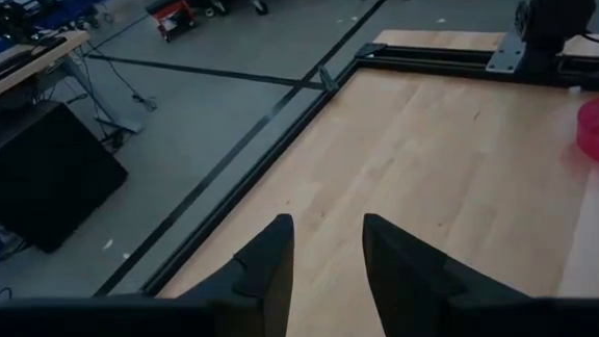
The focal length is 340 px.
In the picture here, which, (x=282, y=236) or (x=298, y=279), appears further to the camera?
(x=298, y=279)

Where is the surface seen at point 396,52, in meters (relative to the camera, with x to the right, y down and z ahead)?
(0.232, -0.276, 0.803)

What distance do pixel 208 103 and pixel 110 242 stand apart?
1181mm

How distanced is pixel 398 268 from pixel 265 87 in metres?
2.418

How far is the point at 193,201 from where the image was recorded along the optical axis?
1785 millimetres

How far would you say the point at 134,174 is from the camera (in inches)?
83.86

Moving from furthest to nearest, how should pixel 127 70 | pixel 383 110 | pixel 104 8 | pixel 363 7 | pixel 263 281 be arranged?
pixel 104 8
pixel 127 70
pixel 363 7
pixel 383 110
pixel 263 281

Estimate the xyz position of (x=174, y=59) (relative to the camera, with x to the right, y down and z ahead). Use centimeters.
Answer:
(-121.9, -105.7, 327.6)

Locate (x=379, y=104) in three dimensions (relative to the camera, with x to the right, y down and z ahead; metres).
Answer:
(0.167, -0.134, 0.708)

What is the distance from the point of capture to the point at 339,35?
265.5cm

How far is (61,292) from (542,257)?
1.945 meters

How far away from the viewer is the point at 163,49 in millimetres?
3567

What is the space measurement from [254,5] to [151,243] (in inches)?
109.08

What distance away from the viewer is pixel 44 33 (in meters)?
2.295

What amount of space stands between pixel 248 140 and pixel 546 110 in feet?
5.326

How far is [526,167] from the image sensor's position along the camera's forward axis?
500 mm

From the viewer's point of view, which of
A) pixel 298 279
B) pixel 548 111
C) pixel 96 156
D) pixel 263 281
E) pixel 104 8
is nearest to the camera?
pixel 263 281

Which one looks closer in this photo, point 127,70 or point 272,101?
point 272,101

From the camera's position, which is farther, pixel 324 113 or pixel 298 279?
pixel 324 113

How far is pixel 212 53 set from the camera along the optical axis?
3111 millimetres

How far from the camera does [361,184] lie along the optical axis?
569mm

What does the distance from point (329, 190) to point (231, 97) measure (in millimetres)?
2025

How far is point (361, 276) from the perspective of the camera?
0.455 m
